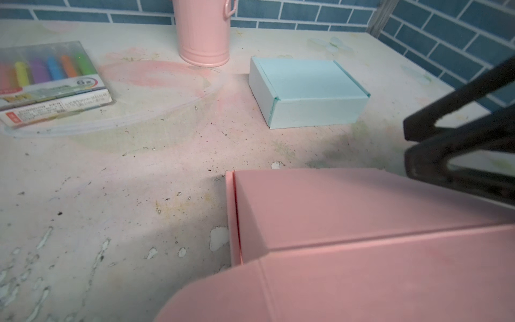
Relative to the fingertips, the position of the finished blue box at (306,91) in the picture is higher.
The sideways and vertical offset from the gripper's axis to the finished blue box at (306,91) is 0.078 m right and 0.073 m up.
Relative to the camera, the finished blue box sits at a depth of 0.241 m.
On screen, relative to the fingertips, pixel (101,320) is lower.
